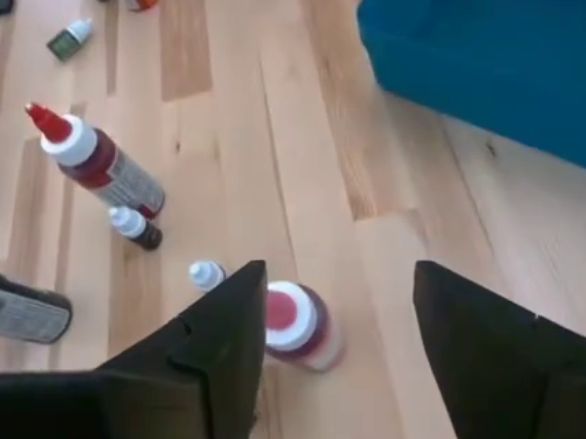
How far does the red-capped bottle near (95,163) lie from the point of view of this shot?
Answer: Approximately 264 mm
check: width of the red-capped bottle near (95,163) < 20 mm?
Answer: No
